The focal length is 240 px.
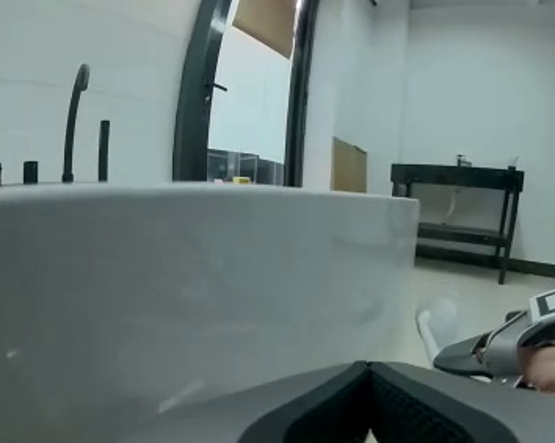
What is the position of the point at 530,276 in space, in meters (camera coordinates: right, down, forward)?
(2.051, 0.445, 1.186)

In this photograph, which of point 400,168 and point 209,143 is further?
point 400,168

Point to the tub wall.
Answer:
(91, 302)

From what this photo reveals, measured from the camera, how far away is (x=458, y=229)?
4.877 ft

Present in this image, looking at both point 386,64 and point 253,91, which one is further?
point 386,64

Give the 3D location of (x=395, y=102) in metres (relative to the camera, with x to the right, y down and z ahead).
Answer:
(1.018, -1.145, 1.893)

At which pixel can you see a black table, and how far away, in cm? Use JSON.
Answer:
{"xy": [467, 177], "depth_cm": 127.6}

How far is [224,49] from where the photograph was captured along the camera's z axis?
1.37 meters

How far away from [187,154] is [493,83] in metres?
2.48

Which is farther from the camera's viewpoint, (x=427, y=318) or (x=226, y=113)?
(x=226, y=113)

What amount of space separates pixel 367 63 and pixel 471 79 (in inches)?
39.59

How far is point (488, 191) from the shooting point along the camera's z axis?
4.847 ft

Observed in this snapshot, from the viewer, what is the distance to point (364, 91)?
1996 mm

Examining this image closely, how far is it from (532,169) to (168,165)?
8.693 feet

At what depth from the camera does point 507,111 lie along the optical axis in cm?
131.7

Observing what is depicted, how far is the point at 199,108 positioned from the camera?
4.372 feet

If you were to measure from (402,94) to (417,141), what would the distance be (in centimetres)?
47.6

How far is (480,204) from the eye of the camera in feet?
5.03

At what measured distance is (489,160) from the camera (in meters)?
1.47
